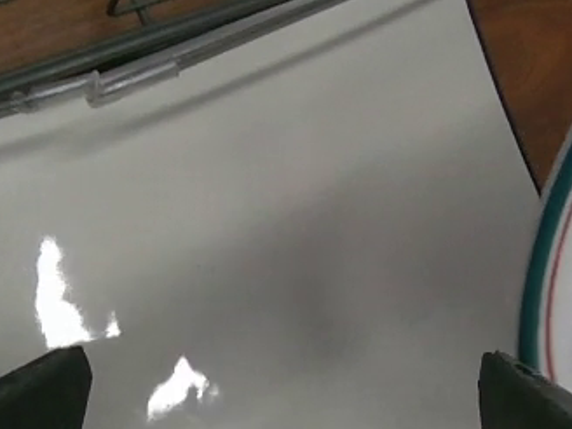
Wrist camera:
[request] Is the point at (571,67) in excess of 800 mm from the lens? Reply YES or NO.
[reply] NO
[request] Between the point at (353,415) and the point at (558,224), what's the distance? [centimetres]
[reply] 12.0 cm
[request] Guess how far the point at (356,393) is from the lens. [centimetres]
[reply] 23.2 cm
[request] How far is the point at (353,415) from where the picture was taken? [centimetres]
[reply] 23.0 cm
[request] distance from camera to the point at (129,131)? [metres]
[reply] 0.205 m
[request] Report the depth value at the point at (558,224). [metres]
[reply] 0.137 m
